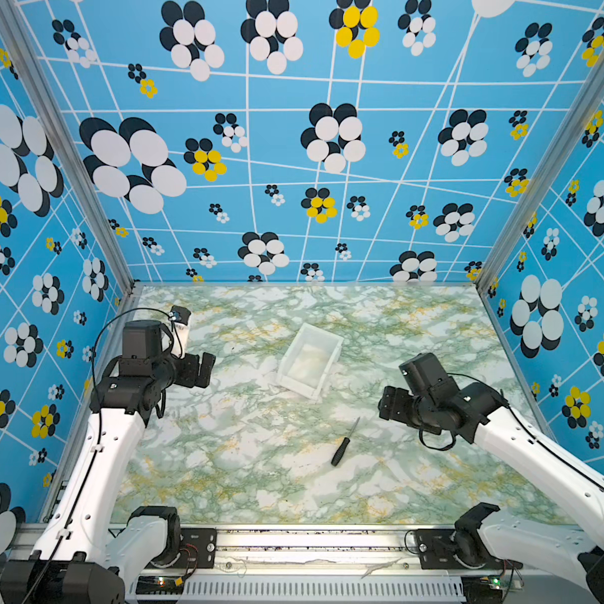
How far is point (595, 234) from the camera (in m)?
0.82
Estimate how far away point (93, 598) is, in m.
0.38
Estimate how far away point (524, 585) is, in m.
0.69
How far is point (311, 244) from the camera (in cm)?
115.7
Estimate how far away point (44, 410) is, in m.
0.86
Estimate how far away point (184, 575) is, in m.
0.72
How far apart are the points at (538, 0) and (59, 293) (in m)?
1.20
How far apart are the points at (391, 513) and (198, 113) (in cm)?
99.1
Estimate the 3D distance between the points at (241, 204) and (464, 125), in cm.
58.7
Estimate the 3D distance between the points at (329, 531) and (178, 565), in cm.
31.1
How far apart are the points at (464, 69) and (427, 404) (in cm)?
71.0
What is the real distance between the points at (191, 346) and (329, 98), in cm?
72.8
